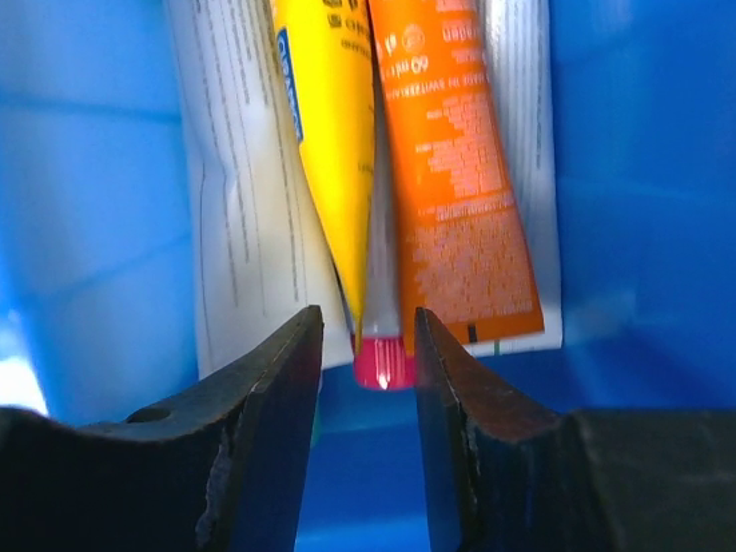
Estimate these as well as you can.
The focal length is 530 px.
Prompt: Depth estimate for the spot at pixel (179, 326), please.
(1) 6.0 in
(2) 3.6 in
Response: (1) 6.0 in

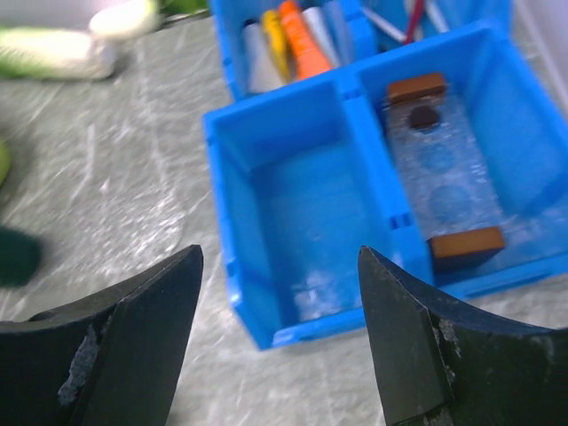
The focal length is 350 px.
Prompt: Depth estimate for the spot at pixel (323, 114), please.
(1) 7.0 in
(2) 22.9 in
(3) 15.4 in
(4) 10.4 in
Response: (3) 15.4 in

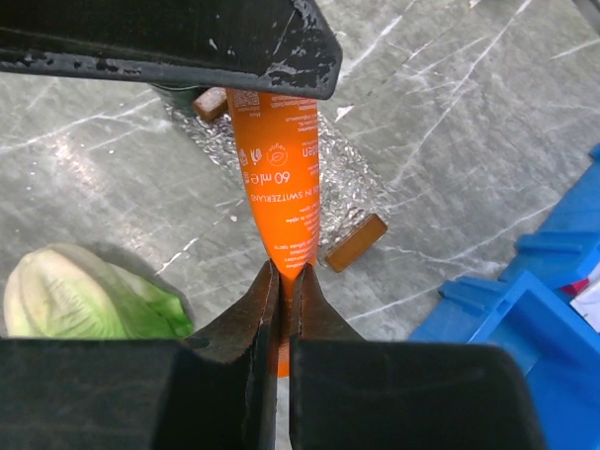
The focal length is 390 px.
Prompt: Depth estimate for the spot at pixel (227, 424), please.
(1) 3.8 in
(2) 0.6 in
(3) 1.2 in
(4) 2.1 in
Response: (4) 2.1 in

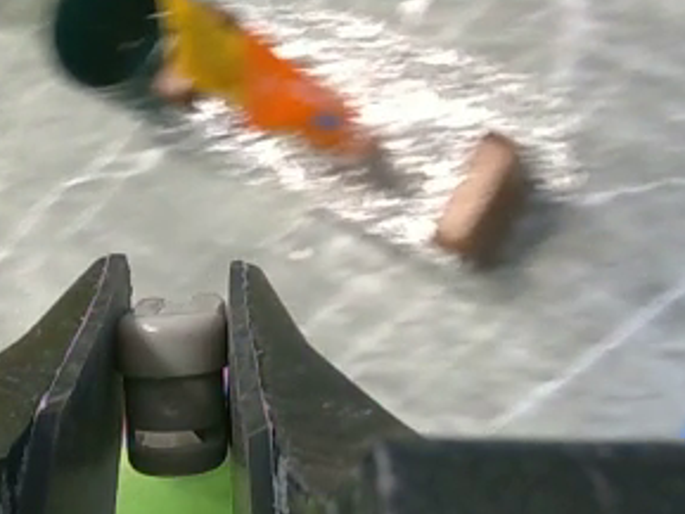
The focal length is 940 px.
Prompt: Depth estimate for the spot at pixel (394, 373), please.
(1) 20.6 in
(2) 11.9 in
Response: (1) 20.6 in

